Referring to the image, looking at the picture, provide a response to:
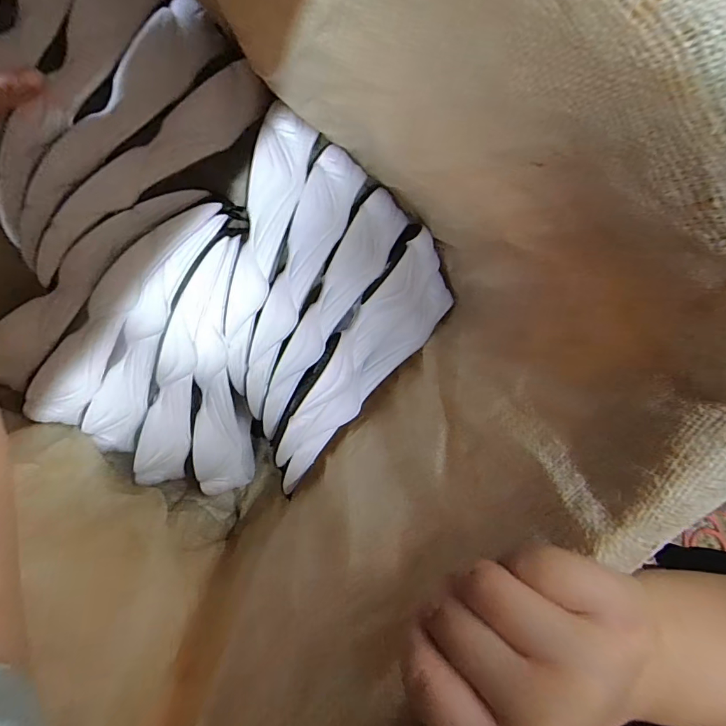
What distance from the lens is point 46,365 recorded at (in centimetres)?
40.1

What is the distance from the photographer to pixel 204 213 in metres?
0.39

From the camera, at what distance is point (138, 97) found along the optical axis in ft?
1.20

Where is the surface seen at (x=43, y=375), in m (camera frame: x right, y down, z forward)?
(-0.302, 0.012, 0.401)

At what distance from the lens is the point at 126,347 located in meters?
0.41

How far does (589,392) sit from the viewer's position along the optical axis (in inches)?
8.64

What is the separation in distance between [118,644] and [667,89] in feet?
1.37

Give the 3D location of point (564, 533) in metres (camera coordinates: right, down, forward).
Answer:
(0.084, 0.071, 0.178)

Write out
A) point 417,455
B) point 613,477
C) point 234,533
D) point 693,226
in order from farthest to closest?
point 234,533 → point 417,455 → point 613,477 → point 693,226

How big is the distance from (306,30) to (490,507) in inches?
10.66

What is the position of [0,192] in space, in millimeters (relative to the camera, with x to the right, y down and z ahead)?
(-310, -146, 363)

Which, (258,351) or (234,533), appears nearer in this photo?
(258,351)

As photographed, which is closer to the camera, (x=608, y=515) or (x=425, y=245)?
(x=608, y=515)

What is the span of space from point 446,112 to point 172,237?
0.26 metres

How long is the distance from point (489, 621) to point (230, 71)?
1.425 feet

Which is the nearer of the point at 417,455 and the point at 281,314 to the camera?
the point at 417,455

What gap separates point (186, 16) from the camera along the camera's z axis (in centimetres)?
36.5

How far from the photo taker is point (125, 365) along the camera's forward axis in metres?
0.42

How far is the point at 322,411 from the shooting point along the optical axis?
0.41 m

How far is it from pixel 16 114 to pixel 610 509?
1.613 ft

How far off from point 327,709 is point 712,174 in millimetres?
268

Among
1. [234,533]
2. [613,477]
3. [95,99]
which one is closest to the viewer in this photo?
[613,477]

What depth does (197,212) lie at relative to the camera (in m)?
0.39
